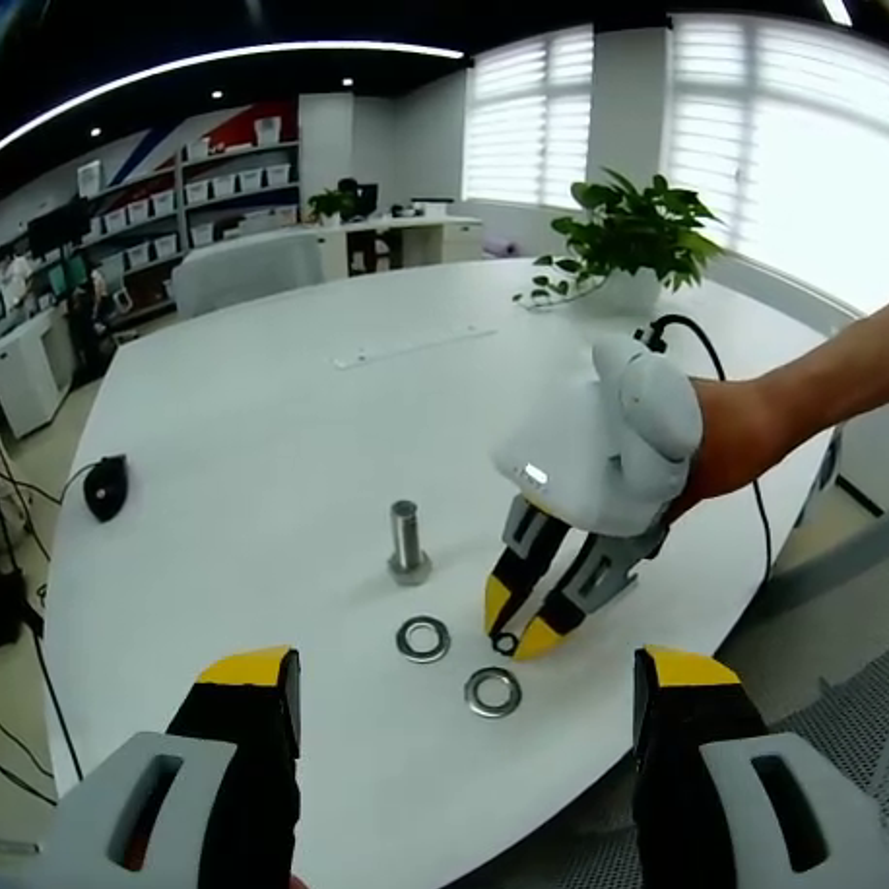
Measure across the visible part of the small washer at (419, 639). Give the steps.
Physical span ≈ 3.6 cm
Edge pixels: (396, 639), (449, 639)
Apparent span = 449 - 396 = 53 px
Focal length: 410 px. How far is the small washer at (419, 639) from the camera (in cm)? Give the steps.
Depth = focal length * physical span / apparent span = 410 * 3.6 / 53 = 27.8 cm
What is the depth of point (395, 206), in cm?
290.6
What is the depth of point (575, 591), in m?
0.216
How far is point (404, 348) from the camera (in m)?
0.647
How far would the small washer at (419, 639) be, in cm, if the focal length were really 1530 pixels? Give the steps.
Depth = focal length * physical span / apparent span = 1530 * 3.6 / 53 = 103.9 cm
